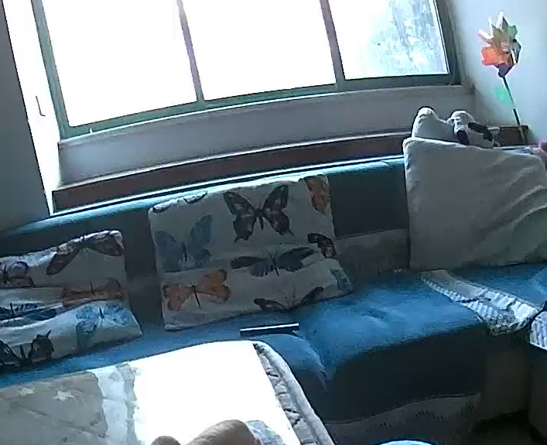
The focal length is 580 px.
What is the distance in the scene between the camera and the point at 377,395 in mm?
1340

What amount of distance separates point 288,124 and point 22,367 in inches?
63.61

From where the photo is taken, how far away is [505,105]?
2.482m

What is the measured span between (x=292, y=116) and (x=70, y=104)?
1015 mm

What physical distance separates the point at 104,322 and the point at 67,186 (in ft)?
2.574

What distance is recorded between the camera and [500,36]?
6.746 ft

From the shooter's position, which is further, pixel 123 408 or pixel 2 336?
pixel 2 336

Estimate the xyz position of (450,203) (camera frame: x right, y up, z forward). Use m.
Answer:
(0.600, 0.085, 1.898)

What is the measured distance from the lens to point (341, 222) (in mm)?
1940

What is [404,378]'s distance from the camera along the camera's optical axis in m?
1.354

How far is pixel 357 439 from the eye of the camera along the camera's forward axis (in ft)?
4.339

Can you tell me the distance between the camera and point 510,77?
238.3 centimetres

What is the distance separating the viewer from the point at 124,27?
8.394ft

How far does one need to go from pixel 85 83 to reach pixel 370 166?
139.7 centimetres

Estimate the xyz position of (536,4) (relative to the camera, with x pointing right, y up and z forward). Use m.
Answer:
(1.088, 0.938, 2.062)

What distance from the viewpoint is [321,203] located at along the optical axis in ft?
6.249

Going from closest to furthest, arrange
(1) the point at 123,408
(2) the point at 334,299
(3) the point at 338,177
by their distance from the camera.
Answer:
(1) the point at 123,408 → (2) the point at 334,299 → (3) the point at 338,177

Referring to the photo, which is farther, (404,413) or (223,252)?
(223,252)

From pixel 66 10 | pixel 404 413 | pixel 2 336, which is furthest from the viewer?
pixel 66 10

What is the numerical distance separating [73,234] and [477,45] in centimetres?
203.4

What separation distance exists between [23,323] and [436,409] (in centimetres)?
119.2

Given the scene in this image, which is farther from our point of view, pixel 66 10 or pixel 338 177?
pixel 66 10

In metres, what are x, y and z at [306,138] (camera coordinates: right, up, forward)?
(0.158, 0.384, 2.622)
